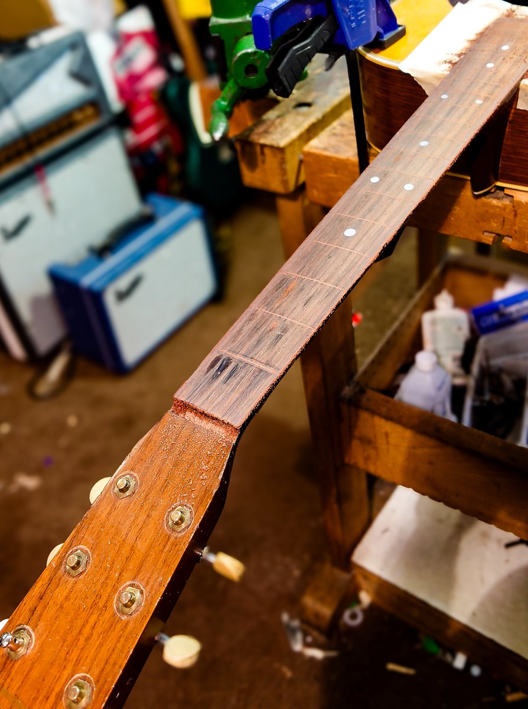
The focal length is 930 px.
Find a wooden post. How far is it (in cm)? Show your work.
Position in the image: (325, 396)
Opposite edges: (302, 186), (347, 569)
Span in the image = √((347 - 302)² + (569 - 186)²) = 386 px
Real span ≈ 57.7 cm
Distance from the camera = focal length × real span / span in the image = 930 × 57.7 / 386 = 139.0 cm
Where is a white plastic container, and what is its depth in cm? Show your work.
Position in the image: (446, 334)
Opposite edges: (439, 293), (454, 383)
Span in the image = √((454 - 439)² + (383 - 293)²) = 91 px
Real span ≈ 15.9 cm
Distance from the camera = focal length × real span / span in the image = 930 × 15.9 / 91 = 162.5 cm
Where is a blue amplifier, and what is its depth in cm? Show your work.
Position in the image: (138, 285)
Opposite edges: (74, 346), (205, 220)
Span in the image = √((205 - 74)² + (346 - 220)²) = 182 px
Real span ≈ 47.1 cm
Distance from the camera = focal length × real span / span in the image = 930 × 47.1 / 182 = 240.7 cm
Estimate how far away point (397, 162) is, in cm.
107.3
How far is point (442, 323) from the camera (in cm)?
161.7
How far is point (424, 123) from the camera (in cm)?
109.3
